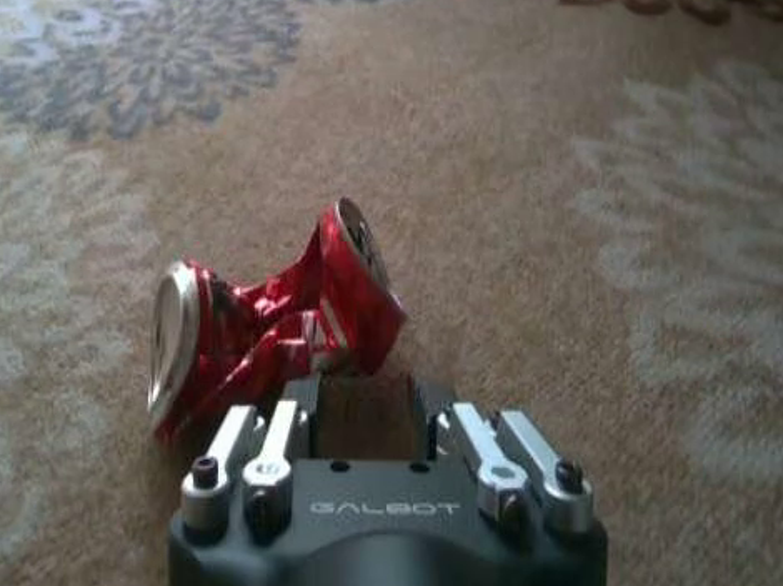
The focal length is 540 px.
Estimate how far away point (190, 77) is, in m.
0.458
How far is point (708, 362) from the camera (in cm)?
24.5
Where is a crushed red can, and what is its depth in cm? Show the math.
Position in the image: (275, 317)
Endpoints: (150, 365), (385, 275)
Apparent span = sqrt((385 - 150)^2 + (365 - 275)^2) = 252 px
Physical span ≈ 10.4 cm
Distance = focal length * physical span / apparent span = 540 * 10.4 / 252 = 22.3 cm
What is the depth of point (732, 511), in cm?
20.0
